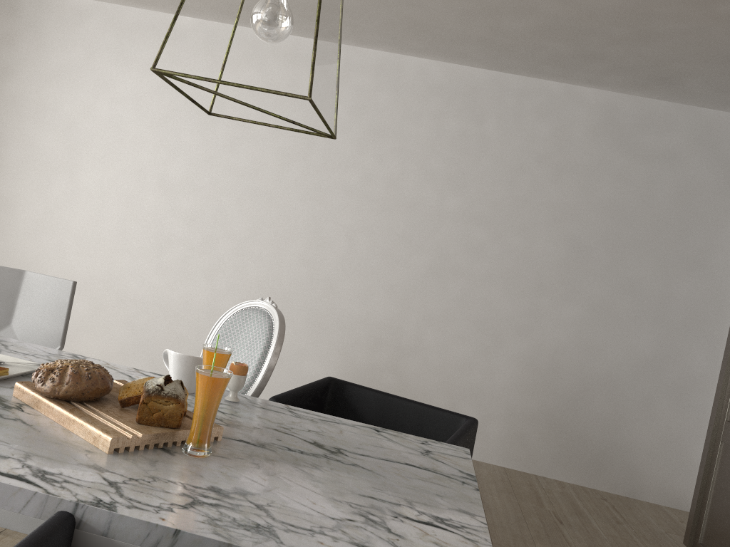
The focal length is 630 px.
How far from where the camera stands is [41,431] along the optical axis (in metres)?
1.14

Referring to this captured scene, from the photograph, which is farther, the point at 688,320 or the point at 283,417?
the point at 688,320

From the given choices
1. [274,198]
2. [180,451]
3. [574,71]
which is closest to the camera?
[180,451]

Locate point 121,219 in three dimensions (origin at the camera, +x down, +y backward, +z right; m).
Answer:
(-0.35, -4.14, -1.60)

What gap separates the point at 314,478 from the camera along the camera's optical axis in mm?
1201

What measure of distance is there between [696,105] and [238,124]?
9.21 feet

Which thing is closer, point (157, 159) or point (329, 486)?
point (329, 486)

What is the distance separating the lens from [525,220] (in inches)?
152

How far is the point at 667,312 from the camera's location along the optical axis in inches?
149

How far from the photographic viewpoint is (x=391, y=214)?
156 inches

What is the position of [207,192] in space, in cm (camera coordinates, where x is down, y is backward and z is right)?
(-52, -409, -102)

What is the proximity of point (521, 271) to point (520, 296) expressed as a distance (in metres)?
0.15

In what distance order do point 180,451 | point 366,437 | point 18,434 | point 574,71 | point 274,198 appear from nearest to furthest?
point 18,434 → point 180,451 → point 366,437 → point 574,71 → point 274,198

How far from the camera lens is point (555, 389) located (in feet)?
12.6

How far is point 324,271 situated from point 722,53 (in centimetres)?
243

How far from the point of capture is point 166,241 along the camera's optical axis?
4.11 metres

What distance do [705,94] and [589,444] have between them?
214 cm

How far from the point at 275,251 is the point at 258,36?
2785mm

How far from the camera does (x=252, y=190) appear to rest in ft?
13.3

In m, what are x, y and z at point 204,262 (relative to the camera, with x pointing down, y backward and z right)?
(-0.07, -4.08, -1.03)

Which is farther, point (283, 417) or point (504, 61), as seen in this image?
point (504, 61)

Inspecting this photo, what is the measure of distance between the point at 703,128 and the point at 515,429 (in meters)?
2.13

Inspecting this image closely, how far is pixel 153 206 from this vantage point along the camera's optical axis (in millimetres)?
4121
